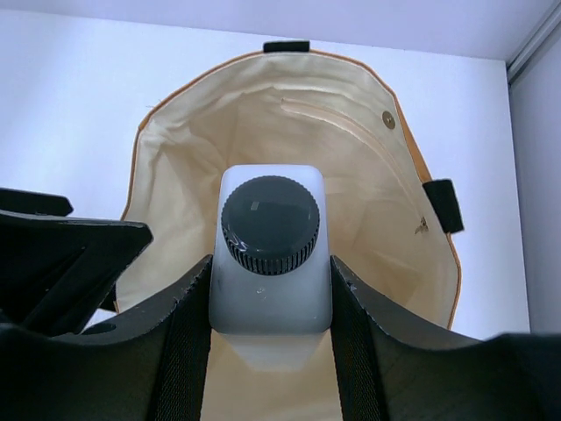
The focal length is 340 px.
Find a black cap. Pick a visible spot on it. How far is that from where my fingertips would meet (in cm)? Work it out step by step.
Where the fingertips would meet: at (271, 260), depth ≈ 14.9 cm
Black cap: at (269, 214), depth ≈ 12.4 cm
Ahead = object depth − fingertip depth = 12.4 − 14.9 = -2.5 cm
Right of the fingertips ≈ 0.0 cm
Down from the fingertips ≈ -2.0 cm
Distance = √(ahead² + right² + down²) = √((-2.5)² + 0.0² + (-2.0)²) = 3.2 cm
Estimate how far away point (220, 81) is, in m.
0.251
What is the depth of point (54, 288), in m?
0.150
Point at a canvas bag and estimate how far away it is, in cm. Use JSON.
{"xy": [289, 104], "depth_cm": 29.5}
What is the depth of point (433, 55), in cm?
62.6
